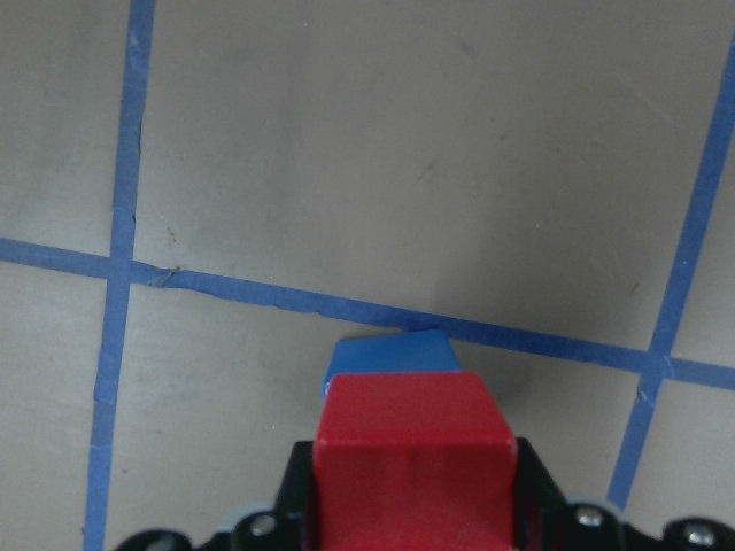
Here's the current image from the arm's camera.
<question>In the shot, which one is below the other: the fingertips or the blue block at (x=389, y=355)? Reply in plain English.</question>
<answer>In the shot, the fingertips are below the blue block at (x=389, y=355).</answer>
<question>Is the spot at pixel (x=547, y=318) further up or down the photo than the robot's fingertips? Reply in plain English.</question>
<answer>In the photo, the spot at pixel (x=547, y=318) appears further up.</answer>
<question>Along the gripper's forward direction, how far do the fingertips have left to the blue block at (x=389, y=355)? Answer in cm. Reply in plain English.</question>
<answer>Along where the gripper points, the separation between its tips and the blue block at (x=389, y=355) is 5.0 cm.</answer>
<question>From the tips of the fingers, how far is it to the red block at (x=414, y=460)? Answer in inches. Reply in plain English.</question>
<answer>From the end effector fingertips to the red block at (x=414, y=460) it is 1.5 in.</answer>
